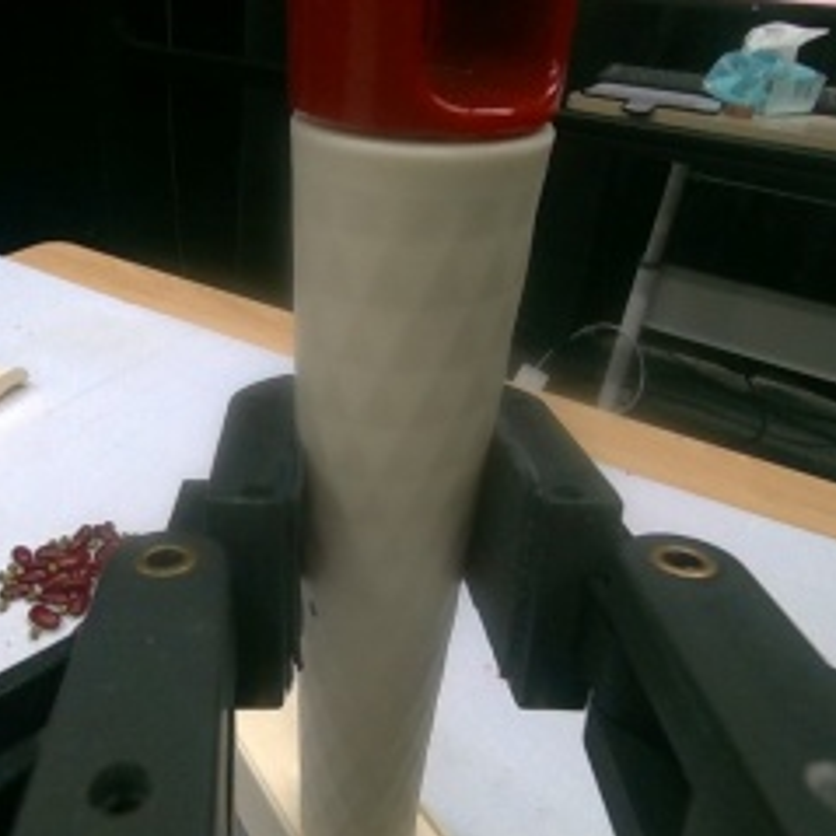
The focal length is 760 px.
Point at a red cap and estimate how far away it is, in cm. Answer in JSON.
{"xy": [414, 68], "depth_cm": 6.2}
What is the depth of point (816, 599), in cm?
36.6
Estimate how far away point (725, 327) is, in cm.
154.3
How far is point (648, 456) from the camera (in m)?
0.494
